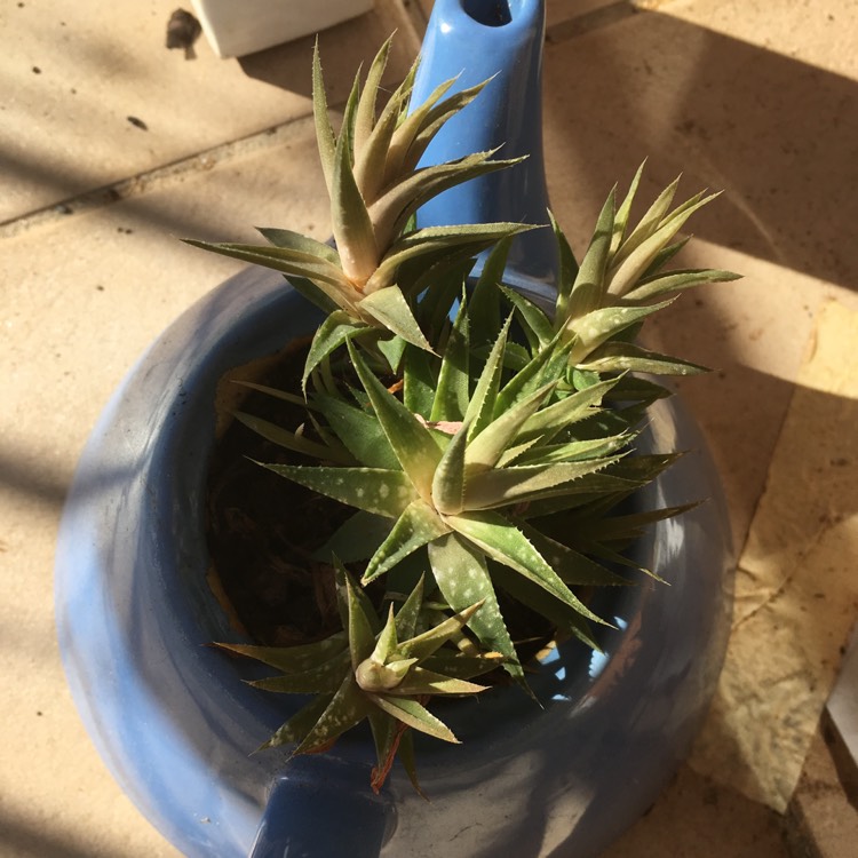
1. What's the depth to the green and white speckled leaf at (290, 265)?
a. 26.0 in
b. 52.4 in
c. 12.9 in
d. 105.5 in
c.
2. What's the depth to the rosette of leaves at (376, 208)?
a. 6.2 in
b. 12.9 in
b.
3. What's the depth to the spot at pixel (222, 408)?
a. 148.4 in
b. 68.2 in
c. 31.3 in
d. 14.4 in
d.
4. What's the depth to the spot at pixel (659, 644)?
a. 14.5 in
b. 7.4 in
a.
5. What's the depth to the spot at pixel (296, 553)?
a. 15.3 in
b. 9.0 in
a.
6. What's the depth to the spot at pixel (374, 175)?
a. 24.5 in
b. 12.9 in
b.
